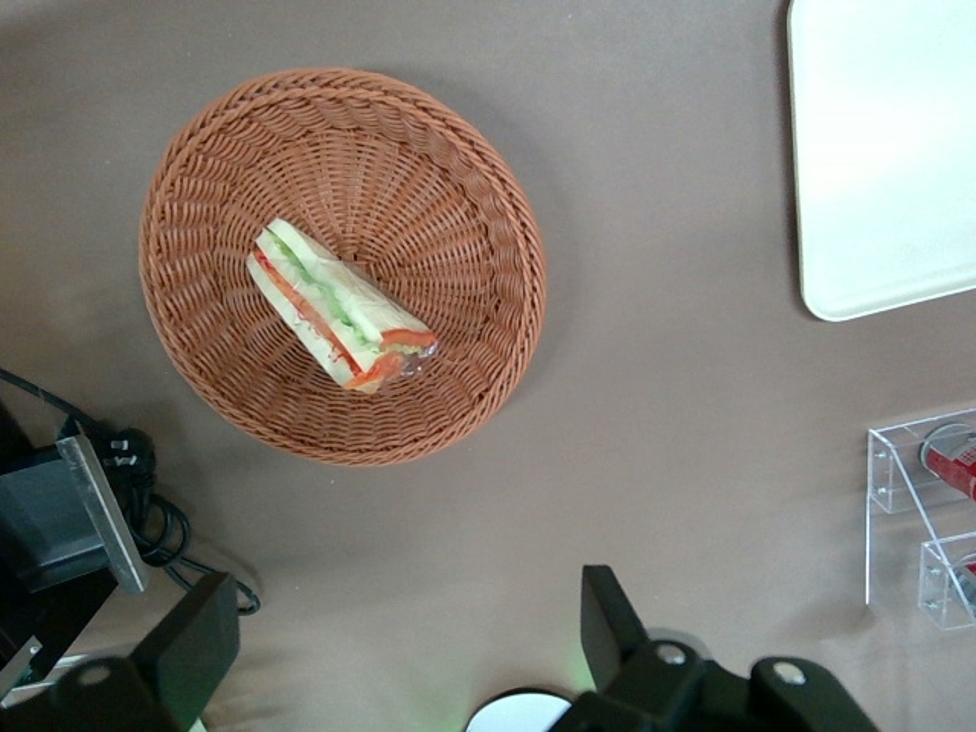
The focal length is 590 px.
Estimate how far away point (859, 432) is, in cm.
54.1
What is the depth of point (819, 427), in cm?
53.8
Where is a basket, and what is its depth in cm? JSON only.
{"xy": [443, 199], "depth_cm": 44.9}
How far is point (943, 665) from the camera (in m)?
0.650
